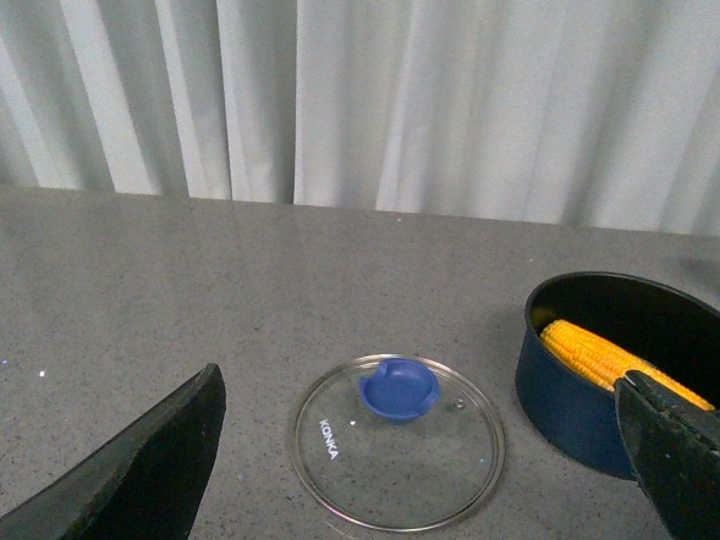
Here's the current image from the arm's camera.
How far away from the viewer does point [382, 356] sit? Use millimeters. 463
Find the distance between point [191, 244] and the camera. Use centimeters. 67.2
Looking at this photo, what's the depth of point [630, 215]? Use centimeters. 70.5
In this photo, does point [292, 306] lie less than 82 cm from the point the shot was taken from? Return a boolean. true
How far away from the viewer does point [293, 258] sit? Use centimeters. 63.8
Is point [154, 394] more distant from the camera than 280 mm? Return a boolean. true
